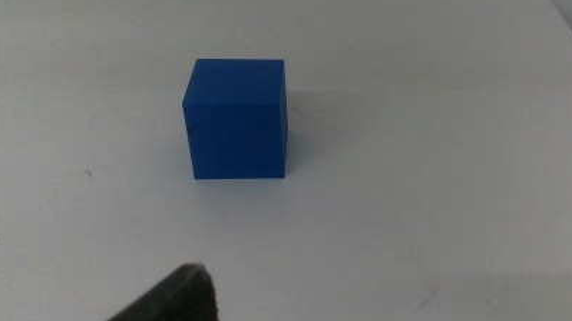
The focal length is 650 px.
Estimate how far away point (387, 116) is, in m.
0.451
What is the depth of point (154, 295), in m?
0.099
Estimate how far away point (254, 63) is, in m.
0.390
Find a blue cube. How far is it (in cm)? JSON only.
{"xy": [234, 102], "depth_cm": 35.2}
